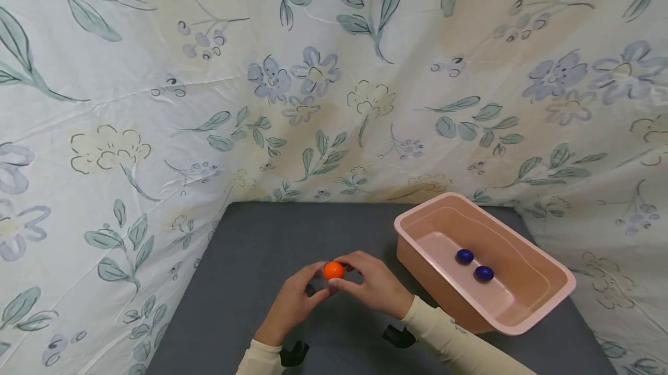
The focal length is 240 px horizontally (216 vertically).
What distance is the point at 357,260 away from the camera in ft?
1.475

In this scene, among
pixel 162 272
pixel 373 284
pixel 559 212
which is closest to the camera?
pixel 373 284

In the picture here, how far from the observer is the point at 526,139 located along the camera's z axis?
613mm

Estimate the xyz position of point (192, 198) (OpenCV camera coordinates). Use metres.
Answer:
(-0.363, 0.031, 0.634)

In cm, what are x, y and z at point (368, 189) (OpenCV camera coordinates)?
(12.1, 0.7, 80.9)

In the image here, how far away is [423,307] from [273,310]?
0.857 feet

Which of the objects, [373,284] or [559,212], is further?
[559,212]

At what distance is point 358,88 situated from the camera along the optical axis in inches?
20.80

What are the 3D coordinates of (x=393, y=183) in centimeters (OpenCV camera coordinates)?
(19.2, -1.6, 77.4)

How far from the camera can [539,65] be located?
1.564 feet

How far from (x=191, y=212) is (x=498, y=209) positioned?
38.19 inches

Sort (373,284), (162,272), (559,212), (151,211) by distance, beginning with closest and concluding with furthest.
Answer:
(373,284)
(151,211)
(162,272)
(559,212)

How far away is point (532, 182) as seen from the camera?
2.315 ft

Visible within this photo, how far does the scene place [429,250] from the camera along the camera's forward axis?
0.737m

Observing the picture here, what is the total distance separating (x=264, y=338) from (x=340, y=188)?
19.69 inches

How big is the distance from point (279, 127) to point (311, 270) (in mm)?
378

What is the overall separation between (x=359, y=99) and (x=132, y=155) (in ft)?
1.548

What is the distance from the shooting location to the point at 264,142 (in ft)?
2.129

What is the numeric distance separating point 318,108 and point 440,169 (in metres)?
0.399

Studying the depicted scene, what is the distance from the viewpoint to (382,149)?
65.9 centimetres

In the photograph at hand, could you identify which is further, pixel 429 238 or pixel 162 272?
pixel 429 238

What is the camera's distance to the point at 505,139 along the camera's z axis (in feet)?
2.030

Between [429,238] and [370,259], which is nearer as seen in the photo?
[370,259]
